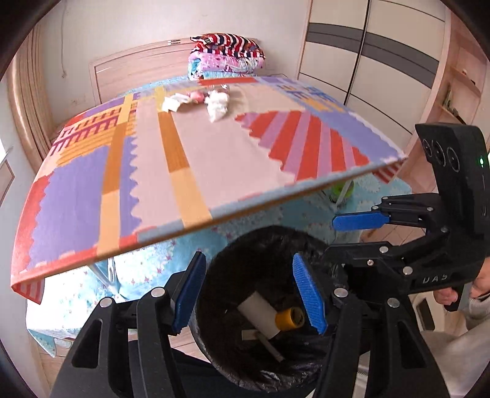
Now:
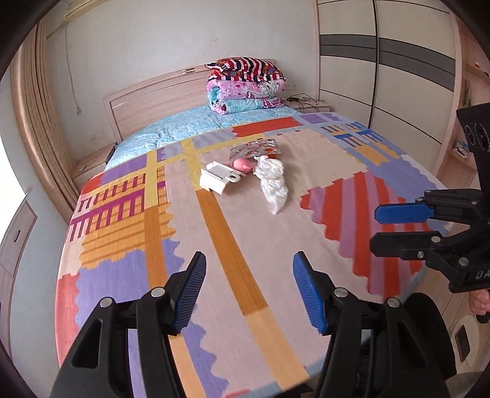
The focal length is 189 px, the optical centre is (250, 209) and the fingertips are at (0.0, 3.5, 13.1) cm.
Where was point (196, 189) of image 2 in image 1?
[158, 111]
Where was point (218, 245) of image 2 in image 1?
[164, 137]
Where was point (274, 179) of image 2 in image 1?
[218, 103]
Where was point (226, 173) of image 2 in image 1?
[182, 98]
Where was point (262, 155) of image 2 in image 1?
[213, 90]
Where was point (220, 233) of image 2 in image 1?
[168, 131]
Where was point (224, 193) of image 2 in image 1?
[178, 111]
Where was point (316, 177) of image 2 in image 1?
[255, 107]
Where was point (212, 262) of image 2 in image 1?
[157, 145]
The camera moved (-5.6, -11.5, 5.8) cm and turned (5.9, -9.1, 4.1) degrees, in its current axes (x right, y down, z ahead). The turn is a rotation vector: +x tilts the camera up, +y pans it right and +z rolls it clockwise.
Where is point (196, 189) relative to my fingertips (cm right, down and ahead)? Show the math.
Match in image 1: (158, 111)
Lens distortion: too large to triangulate
Depth by eye ≈ 28.5 cm
Right of the camera ≈ -8.5 cm
Down from the camera ≈ -3.1 cm
Offset = (right, down, depth) − fingertips = (-8.5, -3.1, 28.5) − (0.0, 3.5, 13.1) = (-8.5, -6.6, 15.4) cm
Would the fingertips close on that exact spot? no
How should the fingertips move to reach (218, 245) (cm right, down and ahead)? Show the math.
Match in image 1: (164, 137)
Lens distortion: too large to triangulate
Depth by eye ≈ 21.4 cm
Right of the camera = (x − centre x) × depth / focal length = (218 − 250) × 21.4 / 189 = -3.6 cm
Down from the camera = (y − centre y) × depth / focal length = (245 − 209) × 21.4 / 189 = 4.1 cm
Offset = (right, down, depth) − fingertips = (-3.6, 4.1, 21.4) − (0.0, 3.5, 13.1) = (-3.6, 0.6, 8.3) cm
Would the fingertips close on that exact spot? no
